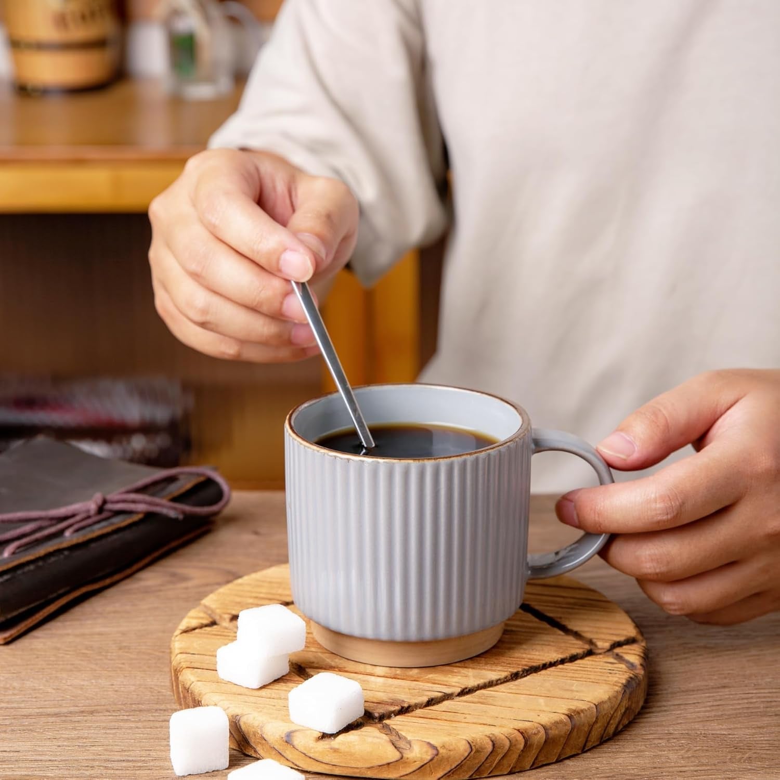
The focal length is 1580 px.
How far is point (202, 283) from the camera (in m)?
0.679
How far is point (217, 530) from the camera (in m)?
0.688
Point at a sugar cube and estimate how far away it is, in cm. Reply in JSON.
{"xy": [326, 702], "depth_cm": 50.5}
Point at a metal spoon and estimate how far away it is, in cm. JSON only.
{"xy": [332, 361], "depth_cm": 58.4}
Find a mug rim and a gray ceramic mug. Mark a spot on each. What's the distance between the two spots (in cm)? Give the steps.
Mug rim: at (427, 459), depth ≈ 52.2 cm
Gray ceramic mug: at (418, 527), depth ≈ 52.7 cm
Difference in the image plane ≈ 2.3 cm
Depth difference = 52.7 − 52.2 = 0.5 cm
Total distance = √(difference in the image plane² + depth difference²) = √(2.3² + 0.5²) = 2.4 cm
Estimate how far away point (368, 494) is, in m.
0.524
